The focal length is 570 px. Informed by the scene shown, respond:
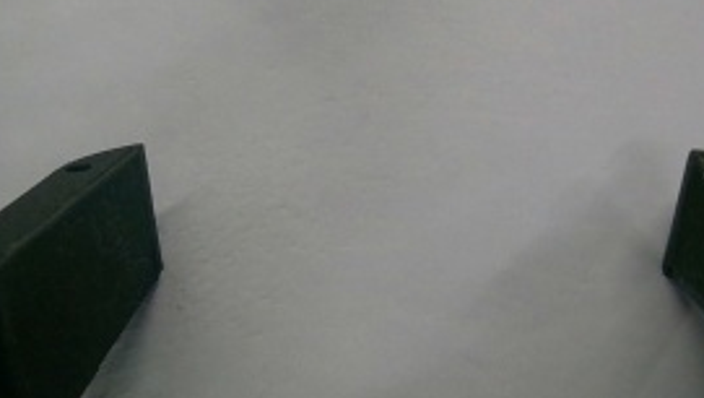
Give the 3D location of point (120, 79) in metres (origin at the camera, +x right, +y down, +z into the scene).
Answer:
(-0.047, -0.024, 0.116)

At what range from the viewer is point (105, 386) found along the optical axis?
0.306 ft

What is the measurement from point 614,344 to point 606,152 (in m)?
0.037

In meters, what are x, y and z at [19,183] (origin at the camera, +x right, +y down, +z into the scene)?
(-0.062, -0.003, 0.108)

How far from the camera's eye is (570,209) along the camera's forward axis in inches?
4.08

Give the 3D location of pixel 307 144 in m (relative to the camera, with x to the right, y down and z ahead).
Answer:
(-0.008, -0.011, 0.110)

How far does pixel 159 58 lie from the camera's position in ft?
0.387

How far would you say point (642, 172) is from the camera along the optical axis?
10.6 centimetres

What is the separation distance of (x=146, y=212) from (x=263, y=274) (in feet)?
0.075

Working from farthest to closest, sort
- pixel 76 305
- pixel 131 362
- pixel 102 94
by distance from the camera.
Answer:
pixel 102 94 → pixel 131 362 → pixel 76 305

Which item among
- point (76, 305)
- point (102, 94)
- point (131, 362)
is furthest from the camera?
point (102, 94)

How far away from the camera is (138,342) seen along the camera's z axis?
0.314 feet

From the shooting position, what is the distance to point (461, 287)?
9.8 cm

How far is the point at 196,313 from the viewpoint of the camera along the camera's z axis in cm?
9.7

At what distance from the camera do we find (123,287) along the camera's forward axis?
0.270ft

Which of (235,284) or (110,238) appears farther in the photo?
(235,284)

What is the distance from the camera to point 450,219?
0.103 meters

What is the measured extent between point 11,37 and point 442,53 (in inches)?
3.58

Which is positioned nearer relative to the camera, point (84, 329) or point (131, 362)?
point (84, 329)

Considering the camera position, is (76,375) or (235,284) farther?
(235,284)

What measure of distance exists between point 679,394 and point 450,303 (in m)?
0.040

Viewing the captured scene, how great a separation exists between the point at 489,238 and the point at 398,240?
0.65 inches

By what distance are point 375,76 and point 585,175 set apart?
0.046m
